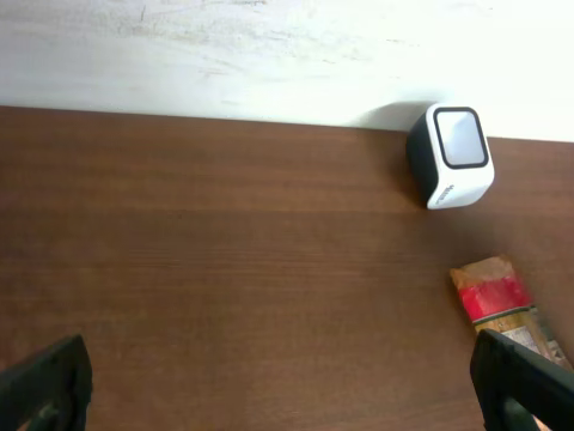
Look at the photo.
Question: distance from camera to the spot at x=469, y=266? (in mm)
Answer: The spot at x=469, y=266 sits about 505 millimetres away.

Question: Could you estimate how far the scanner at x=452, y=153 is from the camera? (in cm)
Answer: About 50.3 centimetres from the camera.

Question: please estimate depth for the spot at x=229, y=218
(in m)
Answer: About 0.466 metres.

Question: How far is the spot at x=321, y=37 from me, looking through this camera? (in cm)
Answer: Depth: 45.5 centimetres.

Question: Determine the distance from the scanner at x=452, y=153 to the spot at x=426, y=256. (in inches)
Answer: Around 5.4 inches, point to point.

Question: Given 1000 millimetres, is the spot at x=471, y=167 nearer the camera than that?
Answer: Yep.

